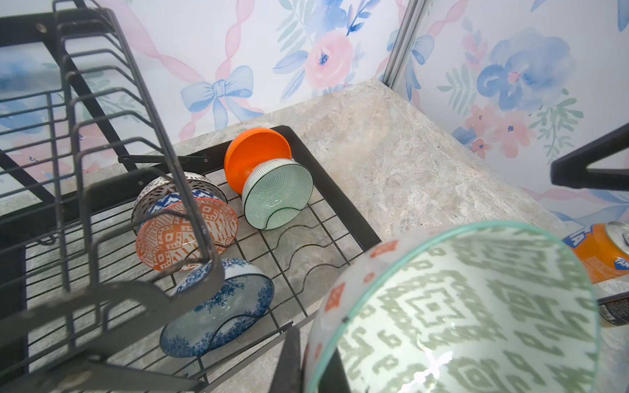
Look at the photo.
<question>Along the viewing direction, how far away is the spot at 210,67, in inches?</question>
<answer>about 16.7 in</answer>
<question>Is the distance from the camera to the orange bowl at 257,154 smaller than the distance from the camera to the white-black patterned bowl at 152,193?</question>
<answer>no</answer>
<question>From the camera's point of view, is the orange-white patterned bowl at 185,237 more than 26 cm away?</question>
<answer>yes</answer>
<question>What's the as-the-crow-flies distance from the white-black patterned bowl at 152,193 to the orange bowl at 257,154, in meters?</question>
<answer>about 0.158 m</answer>
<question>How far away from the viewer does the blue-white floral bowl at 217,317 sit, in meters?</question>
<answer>about 0.283 m</answer>
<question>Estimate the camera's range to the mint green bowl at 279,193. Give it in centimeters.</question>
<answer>about 36.9 cm</answer>
